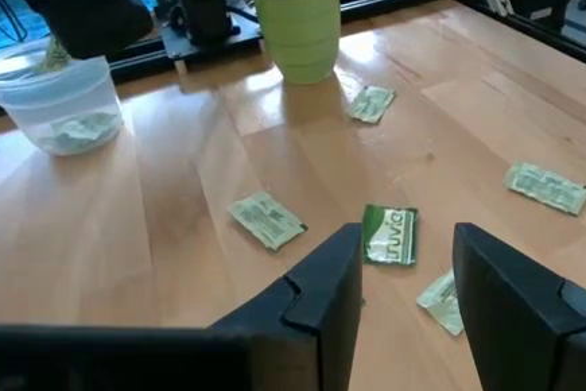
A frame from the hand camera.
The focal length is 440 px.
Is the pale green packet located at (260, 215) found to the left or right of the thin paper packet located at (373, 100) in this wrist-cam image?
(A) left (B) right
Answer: (A) left
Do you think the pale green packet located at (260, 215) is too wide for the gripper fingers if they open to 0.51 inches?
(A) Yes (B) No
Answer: (A) Yes
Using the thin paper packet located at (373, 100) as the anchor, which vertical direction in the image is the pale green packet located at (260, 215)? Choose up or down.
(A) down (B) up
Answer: (A) down
